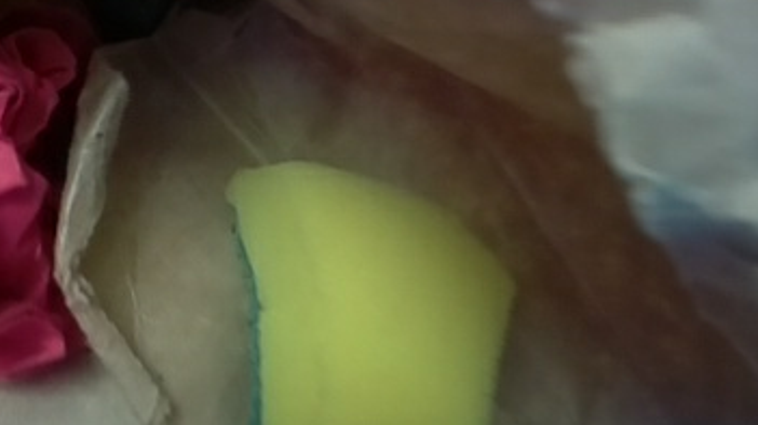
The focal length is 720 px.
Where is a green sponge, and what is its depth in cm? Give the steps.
Location: (381, 300)
Edges: (255, 361), (497, 361)
Size in pixels = 497 - 255 = 242 px
Physical size ≈ 3.7 cm
Depth = focal length · physical size / size in pixels = 720 · 3.7 / 242 = 11.0 cm
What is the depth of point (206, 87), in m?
0.134
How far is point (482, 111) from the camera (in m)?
0.126
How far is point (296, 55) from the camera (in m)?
0.131
